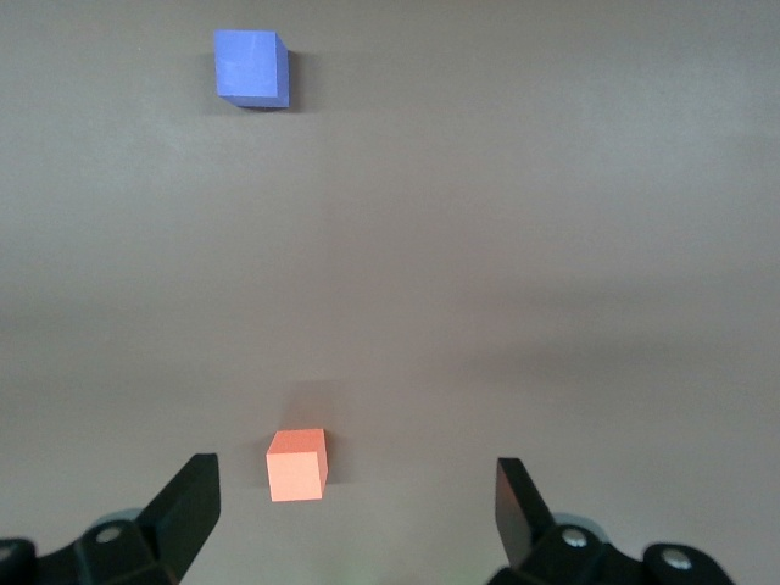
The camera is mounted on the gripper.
Operator: right shift needed to reach the sky-blue block located at [250, 57]? Yes or no?
Robot: no
Operator: What is the remaining forward travel for the fingers to reach the sky-blue block located at [250, 57], in millimetres? Reply in plain English.
Robot: Roughly 321 mm.
